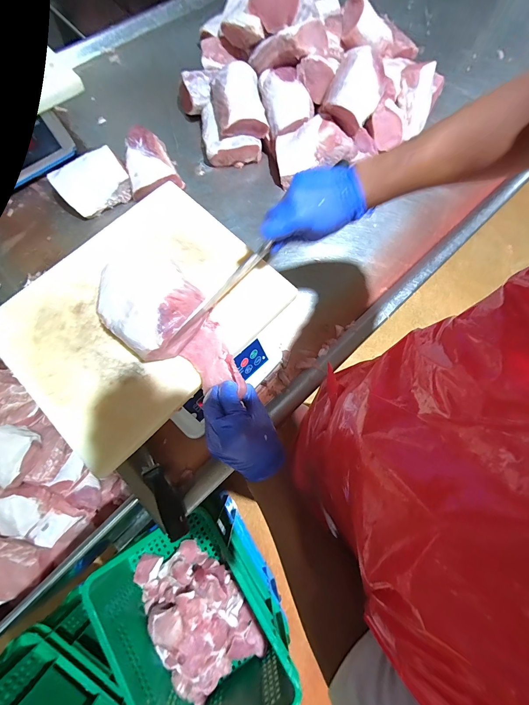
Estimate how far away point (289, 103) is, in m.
0.684
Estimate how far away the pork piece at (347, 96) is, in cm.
69.2
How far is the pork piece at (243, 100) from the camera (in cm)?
70.9
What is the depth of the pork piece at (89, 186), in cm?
68.7
